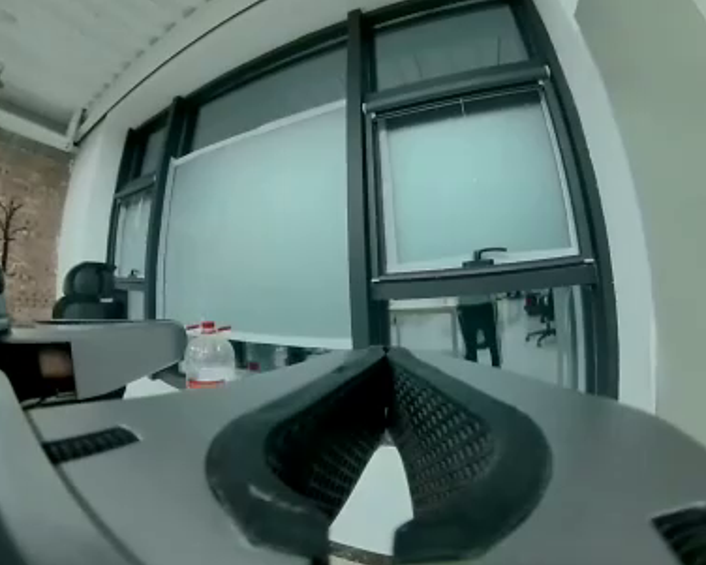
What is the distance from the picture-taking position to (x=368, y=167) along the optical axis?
114.4cm

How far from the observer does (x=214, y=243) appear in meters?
1.652

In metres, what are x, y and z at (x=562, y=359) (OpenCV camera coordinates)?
(0.845, 0.362, 1.018)

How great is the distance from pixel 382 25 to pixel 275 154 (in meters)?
1.019

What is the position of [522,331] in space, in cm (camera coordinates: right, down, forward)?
(68.9, 22.9, 107.4)

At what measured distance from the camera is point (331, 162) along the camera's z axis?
4.262 feet

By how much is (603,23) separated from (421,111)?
827 mm

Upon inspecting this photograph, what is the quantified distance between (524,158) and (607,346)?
787 millimetres

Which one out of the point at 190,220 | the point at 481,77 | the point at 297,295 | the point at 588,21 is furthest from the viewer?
the point at 190,220

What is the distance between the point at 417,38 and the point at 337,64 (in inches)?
20.13

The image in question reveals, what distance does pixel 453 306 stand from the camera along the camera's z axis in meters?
1.182

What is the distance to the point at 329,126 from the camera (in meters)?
1.306

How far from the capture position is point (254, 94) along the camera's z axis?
1.656 metres

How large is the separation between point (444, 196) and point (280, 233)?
830 mm

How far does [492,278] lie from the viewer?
96.0cm

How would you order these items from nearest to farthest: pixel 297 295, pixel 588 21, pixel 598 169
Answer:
pixel 588 21 → pixel 598 169 → pixel 297 295

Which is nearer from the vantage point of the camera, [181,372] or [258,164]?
[258,164]

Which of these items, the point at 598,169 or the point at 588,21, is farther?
the point at 598,169

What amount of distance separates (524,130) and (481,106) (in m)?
0.226

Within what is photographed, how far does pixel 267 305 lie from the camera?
1465 mm

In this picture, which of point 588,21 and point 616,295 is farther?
point 616,295

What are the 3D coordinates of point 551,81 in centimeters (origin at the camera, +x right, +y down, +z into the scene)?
(80.6, -77.8, 78.8)

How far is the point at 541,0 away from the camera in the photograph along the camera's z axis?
2.162ft
